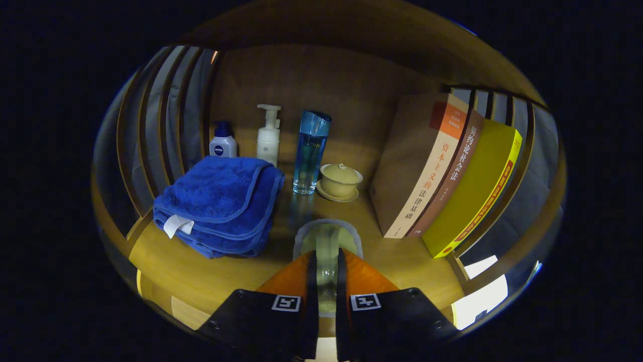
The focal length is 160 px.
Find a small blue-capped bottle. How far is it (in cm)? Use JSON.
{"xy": [315, 119], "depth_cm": 24.2}
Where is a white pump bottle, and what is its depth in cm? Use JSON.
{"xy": [269, 132], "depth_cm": 27.7}
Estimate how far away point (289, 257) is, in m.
0.19
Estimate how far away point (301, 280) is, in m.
0.09
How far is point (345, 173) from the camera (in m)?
0.30
